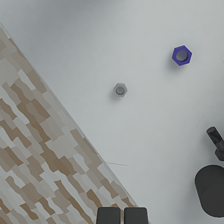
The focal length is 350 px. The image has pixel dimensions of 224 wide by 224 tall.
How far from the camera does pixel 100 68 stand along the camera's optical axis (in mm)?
272

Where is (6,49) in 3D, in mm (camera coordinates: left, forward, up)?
(330, 1103, 196)

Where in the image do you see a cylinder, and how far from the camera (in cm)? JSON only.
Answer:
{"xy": [216, 191], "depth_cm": 26.4}

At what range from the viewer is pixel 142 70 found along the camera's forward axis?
0.270 meters

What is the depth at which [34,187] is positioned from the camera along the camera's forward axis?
4.126 ft

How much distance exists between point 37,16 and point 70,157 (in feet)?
3.203

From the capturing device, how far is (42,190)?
1.258 meters

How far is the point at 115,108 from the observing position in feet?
0.924

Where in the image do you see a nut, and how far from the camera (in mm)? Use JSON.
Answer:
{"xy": [118, 94], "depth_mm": 274}

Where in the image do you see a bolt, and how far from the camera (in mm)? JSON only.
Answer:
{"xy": [221, 145], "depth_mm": 273}

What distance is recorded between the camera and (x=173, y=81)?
27.1 centimetres

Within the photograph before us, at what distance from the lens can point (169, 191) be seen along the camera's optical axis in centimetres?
30.2

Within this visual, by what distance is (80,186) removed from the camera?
1.242m

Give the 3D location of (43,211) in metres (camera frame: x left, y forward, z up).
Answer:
(0.250, 1.287, -0.364)
